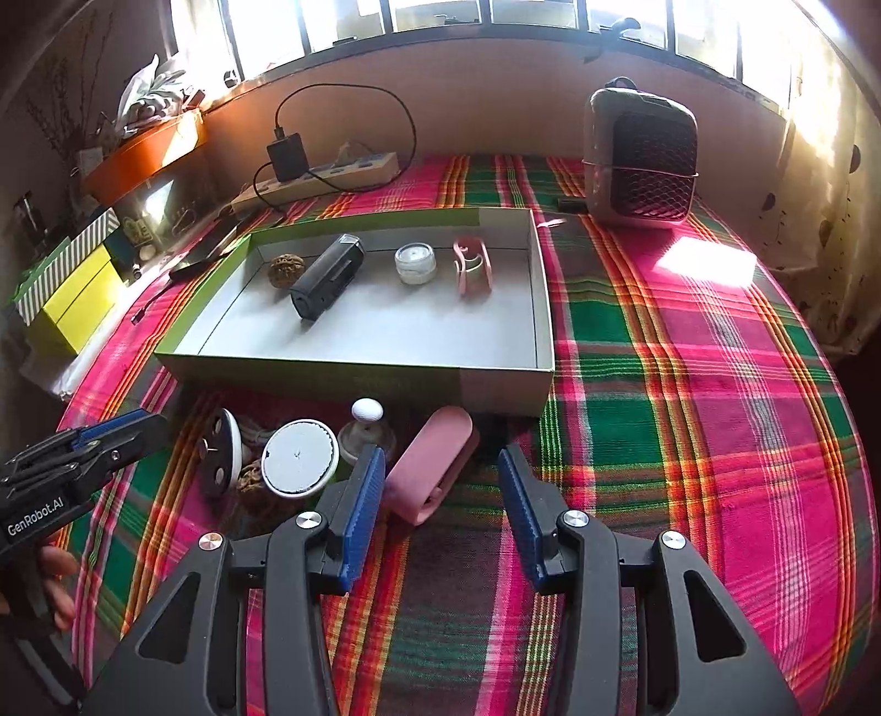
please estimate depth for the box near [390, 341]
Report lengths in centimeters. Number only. 19.4
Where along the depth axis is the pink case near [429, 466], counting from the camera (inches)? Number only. 4.7
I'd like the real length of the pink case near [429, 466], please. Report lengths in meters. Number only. 0.047
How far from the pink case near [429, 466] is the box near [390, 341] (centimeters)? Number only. 9.3
